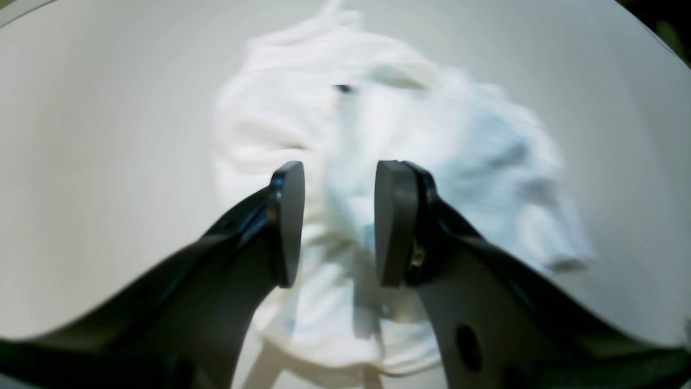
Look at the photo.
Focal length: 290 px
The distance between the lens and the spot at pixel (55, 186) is 199 millimetres.
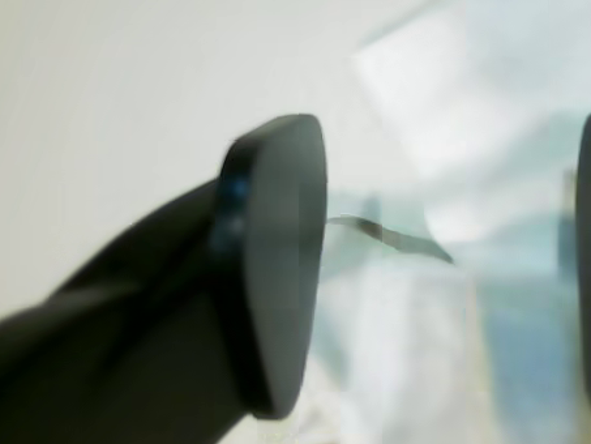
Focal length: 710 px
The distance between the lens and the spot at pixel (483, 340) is 170 millimetres.
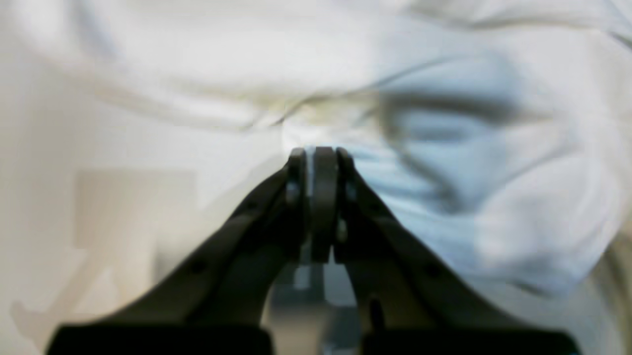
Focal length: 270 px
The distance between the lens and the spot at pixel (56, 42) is 120 millimetres.
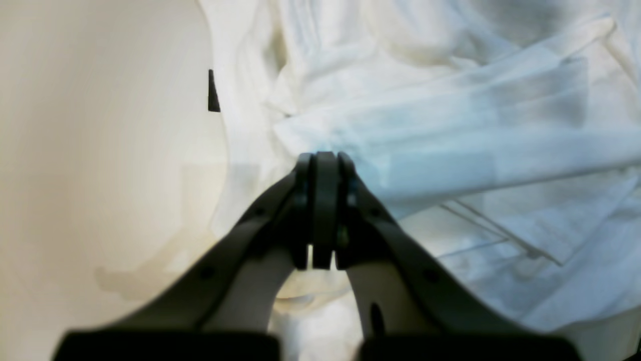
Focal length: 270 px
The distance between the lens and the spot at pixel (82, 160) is 152 millimetres.
